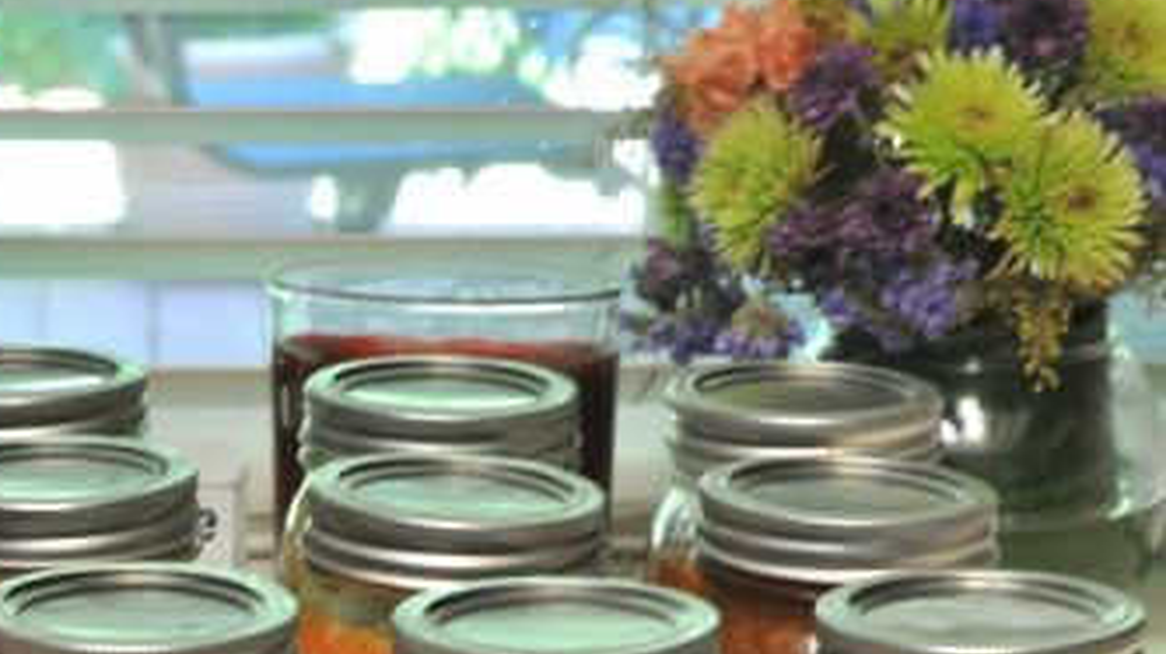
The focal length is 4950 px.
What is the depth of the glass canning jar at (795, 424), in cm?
124.3
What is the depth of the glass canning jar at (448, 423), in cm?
126.0
